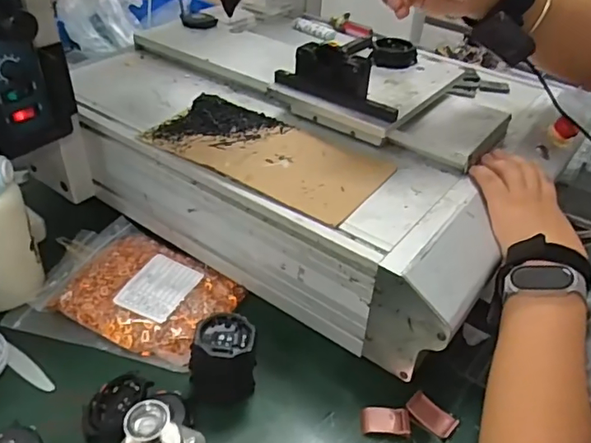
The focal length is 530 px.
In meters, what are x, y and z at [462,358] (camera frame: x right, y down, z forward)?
(0.167, 0.137, 0.528)

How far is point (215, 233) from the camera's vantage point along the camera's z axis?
54.7cm

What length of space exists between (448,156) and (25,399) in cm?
45.9

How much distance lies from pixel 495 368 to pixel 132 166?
0.417 meters

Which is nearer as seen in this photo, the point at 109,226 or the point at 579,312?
the point at 579,312

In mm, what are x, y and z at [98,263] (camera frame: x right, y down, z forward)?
(-215, 45, 576)

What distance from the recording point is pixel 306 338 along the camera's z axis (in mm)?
540

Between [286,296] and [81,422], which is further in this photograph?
[286,296]

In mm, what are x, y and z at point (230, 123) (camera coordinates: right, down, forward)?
(-70, -105, 568)

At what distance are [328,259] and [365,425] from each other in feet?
0.491

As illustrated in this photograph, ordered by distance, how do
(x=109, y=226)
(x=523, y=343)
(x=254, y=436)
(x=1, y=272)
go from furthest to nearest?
(x=109, y=226) > (x=1, y=272) > (x=254, y=436) > (x=523, y=343)

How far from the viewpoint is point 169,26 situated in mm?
766

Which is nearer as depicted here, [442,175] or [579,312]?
[579,312]

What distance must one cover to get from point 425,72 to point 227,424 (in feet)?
1.492

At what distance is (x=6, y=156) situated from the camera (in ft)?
1.659

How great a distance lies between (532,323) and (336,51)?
1.051 ft

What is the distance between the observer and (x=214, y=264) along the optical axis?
58.4 centimetres

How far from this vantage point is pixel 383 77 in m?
0.613

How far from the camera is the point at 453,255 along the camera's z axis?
445 mm

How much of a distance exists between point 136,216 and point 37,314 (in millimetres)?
158

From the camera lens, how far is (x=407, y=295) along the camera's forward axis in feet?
1.369

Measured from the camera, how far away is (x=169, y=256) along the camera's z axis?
59.8cm

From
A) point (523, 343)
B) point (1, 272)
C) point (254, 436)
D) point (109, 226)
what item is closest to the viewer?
point (523, 343)
